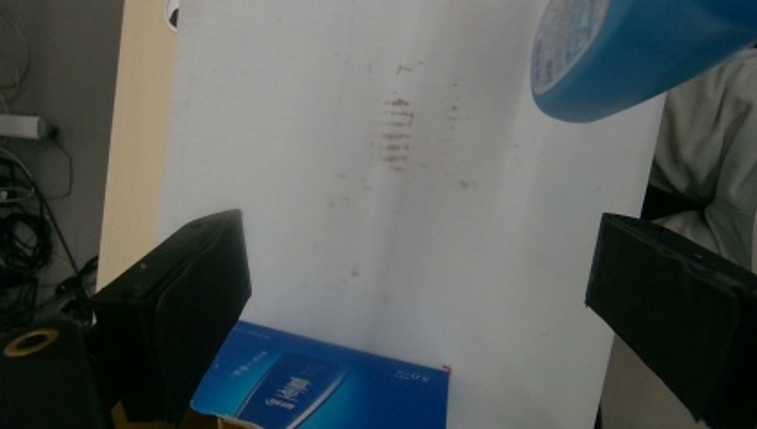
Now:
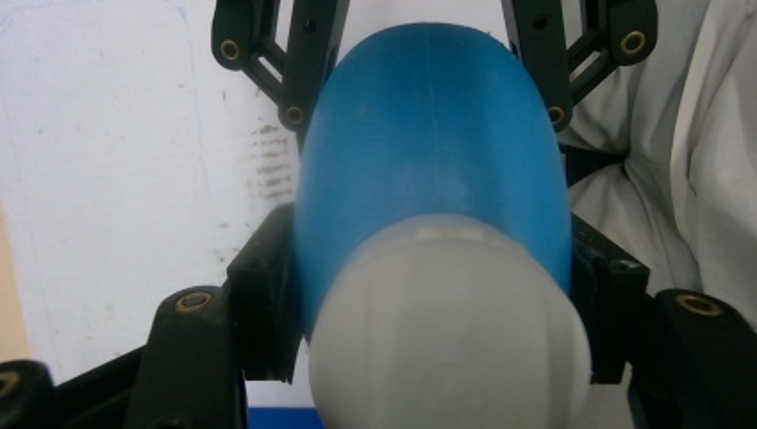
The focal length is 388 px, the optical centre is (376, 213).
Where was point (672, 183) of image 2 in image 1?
[755, 230]
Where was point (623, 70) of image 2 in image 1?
[725, 117]
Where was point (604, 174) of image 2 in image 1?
[681, 217]
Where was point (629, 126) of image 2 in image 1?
[718, 172]
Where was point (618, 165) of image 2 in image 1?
[697, 211]
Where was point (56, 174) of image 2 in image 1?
[216, 107]
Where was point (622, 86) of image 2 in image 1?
[719, 132]
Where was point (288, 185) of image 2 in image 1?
[405, 152]
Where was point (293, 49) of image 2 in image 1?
moved
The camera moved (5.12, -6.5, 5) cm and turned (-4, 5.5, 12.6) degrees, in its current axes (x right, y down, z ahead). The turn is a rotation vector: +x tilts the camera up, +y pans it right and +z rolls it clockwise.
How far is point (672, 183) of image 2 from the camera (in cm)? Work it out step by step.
Match in image 1: (755, 230)
Lens distortion: small
With the camera's turn undone = (755, 230) rotated by (4, -5.5, -12.6) degrees = (683, 130)
Shift in y = 130 − 183 = -53 px
Pixels from centre = 130 − 213 = -83 px
Depth = (focal length × move down − pixels from centre × move ahead) ÷ shift = (388 × (-6.5) − (-83) × 5) ÷ (-53) = (-2522 − (-415)) ÷ (-53) = -2107 ÷ (-53) = 39.8 cm
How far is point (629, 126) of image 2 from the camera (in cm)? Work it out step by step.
Match in image 1: (718, 172)
Lens distortion: small
With the camera's turn undone = (718, 172) rotated by (4, -5.5, -12.6) degrees = (643, 83)
Shift in y = 83 − 126 = -43 px
Pixels from centre = 83 − 213 = -130 px
Depth = (focal length × move down − pixels from centre × move ahead) ÷ shift = (388 × (-6.5) − (-130) × 5) ÷ (-43) = (-2522 − (-650)) ÷ (-43) = -1872 ÷ (-43) = 43.5 cm
